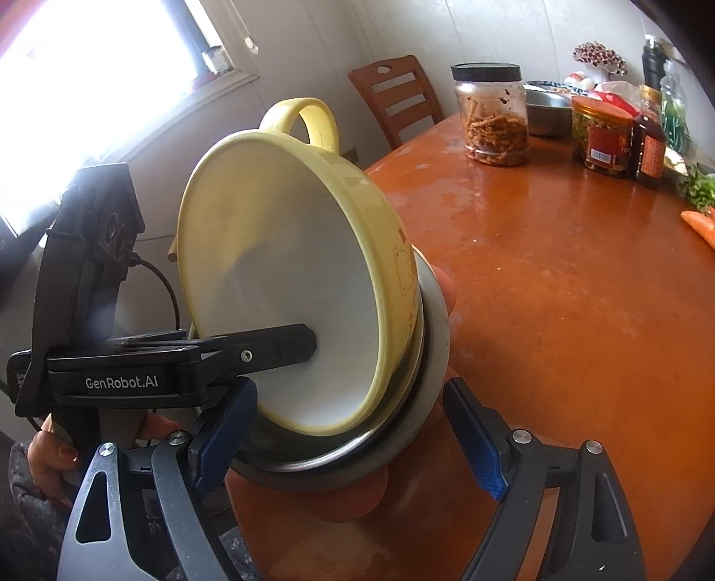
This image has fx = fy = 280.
Query: Distance of point (420,489) from camera < 6.3 centimeters? Answer yes or no.
Result: no
Query: Check whether the distance from the camera to point (197,159) is below 40 centimeters. Answer yes or no.
Result: no
Query: What's the as-the-crow-flies distance from point (389,496) to point (539,115)? Tell me briefly.
Result: Around 52.3 centimeters, point to point.
Query: What is the direct line distance between point (420,489) and point (319,72)? Answer in a sentence.
Result: It comes to 130.8 centimeters.
Query: What's the distance to point (539,115) from the camera position? Tell me briefly.
Result: About 28.5 centimeters from the camera.
Query: Would you say point (389,496) lies more than 6 centimeters from where the camera is? Answer yes or no.
Result: yes
